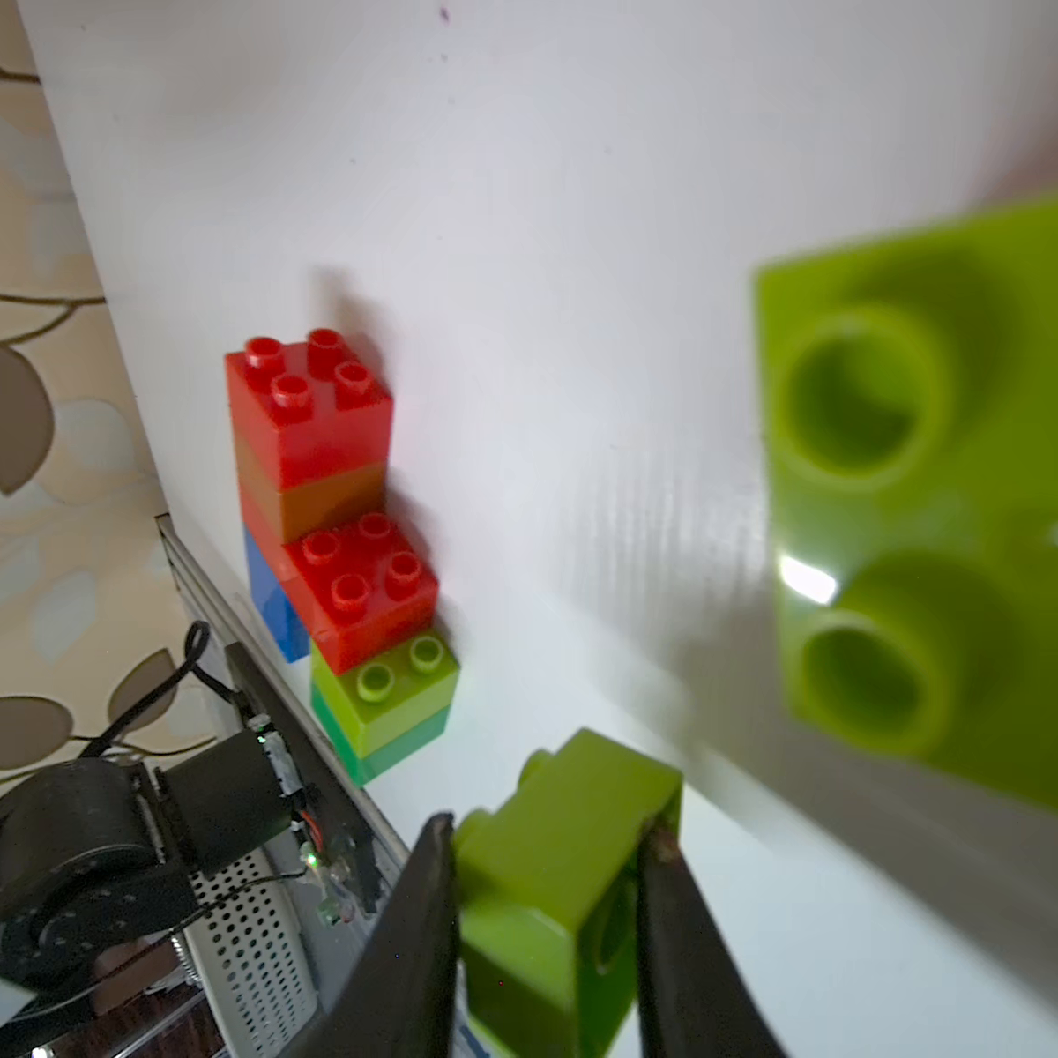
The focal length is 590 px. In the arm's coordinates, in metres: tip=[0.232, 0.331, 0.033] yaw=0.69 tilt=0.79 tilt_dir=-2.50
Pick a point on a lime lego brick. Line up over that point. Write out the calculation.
Lime lego brick: at (555, 881)
Going straight down, the gripper lands at: (545, 859)
Gap right in the image ≈ 0.008 m
Gap up in the image ≈ 0.008 m, ignoring height (the point only appears below the landing spot because of the viewpoint)
Image right, in the arm's axes = (cos(yaw), sin(yaw)) = (cos(0.69), sin(0.69)) = (0.771, 0.637)
Image up, in the arm's axes = (-sin(yaw), cos(yaw)) = (-0.637, 0.771)
Move = gap right * image right + gap up * image up = 0.008 * (0.771, 0.637) + 0.008 * (-0.637, 0.771) = (0.001, 0.011) m
Target = tip + move = (0.232, 0.331) + (0.001, 0.011) = (0.233, 0.342) m
Length of the move = sqrt(0.001^2 + 0.011^2) = 0.011 m
Lined up before the move (within 0.02 m)? 0.011 < 0.02, so yes
